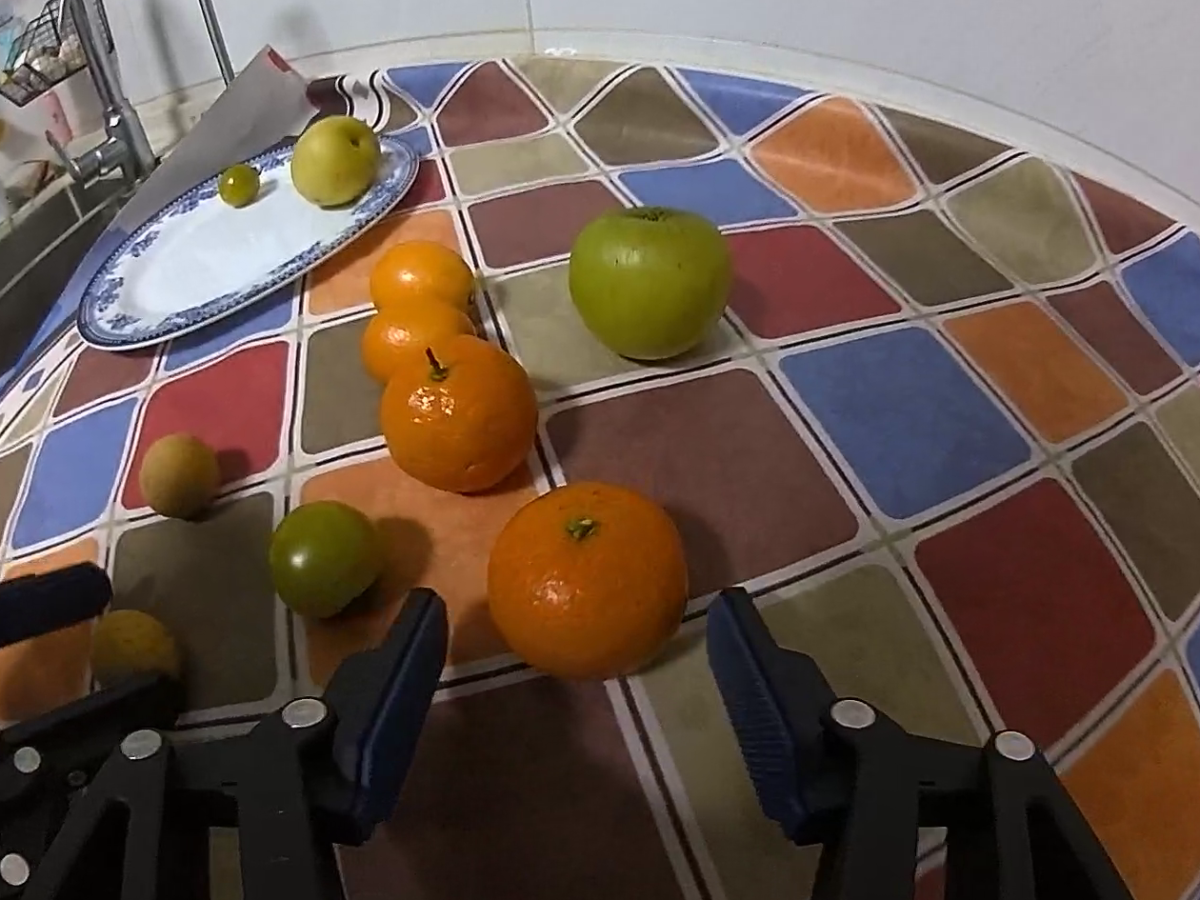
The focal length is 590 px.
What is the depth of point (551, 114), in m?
0.324
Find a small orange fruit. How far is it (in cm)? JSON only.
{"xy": [396, 333], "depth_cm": 16.8}
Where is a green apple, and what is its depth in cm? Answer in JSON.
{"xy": [650, 273], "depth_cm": 15.6}
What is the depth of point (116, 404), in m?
0.200
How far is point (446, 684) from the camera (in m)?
0.124
